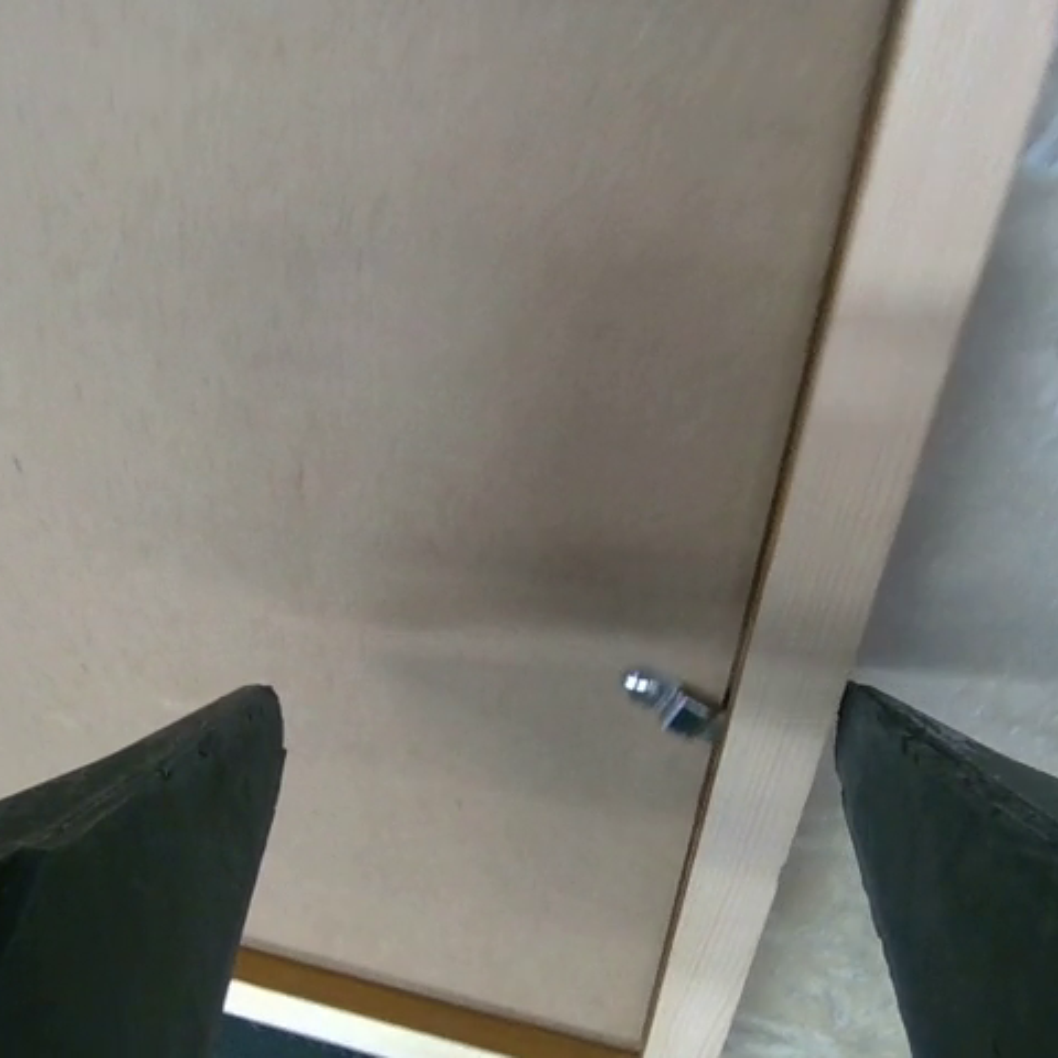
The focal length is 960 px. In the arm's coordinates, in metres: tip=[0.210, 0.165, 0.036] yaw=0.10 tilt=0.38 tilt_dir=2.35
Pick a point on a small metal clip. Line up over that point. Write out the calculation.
Small metal clip: pixel (664, 695)
Spot straight below the gripper: (586, 637)
Offset right in the image ≈ 0.014 m
Offset up in the image ≈ -0.009 m
Image right, in the arm's axes = (cos(yaw), sin(yaw)) = (cos(0.10), sin(0.10)) = (0.995, 0.100)
Image up, in the arm's axes = (-sin(yaw), cos(yaw)) = (-0.100, 0.995)
Move = offset right × image right + offset up × image up = 0.014 × (0.995, 0.100) + (-0.009) × (-0.100, 0.995) = (0.015, -0.008) m
Target = tip + move = (0.210, 0.165) + (0.015, -0.008) = (0.225, 0.157) m
Length of the move = √(0.015² + (-0.008)²) = 0.017 m
Lined up before the move (within 0.02 m)? 0.017 < 0.02, so yes
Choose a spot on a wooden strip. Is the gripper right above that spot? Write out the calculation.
Wooden strip: pixel (968, 49)
Spot straight below the gripper: (586, 637)
Offset right in the image ≈ 0.043 m
Offset up in the image ≈ 0.092 m
Image right, in the arm's axes = (cos(yaw), sin(yaw)) = (cos(0.10), sin(0.10)) = (0.995, 0.100)
Image up, in the arm's axes = (-sin(yaw), cos(yaw)) = (-0.100, 0.995)
Move = offset right × image right + offset up × image up = 0.043 × (0.995, 0.100) + 0.092 × (-0.100, 0.995) = (0.034, 0.096) m
Target = tip + move = (0.210, 0.165) + (0.034, 0.096) = (0.244, 0.261) m
Length of the move = √(0.034² + 0.096²) = 0.102 m
Lined up (within 0.02 m)? 0.102 ≥ 0.02, so no
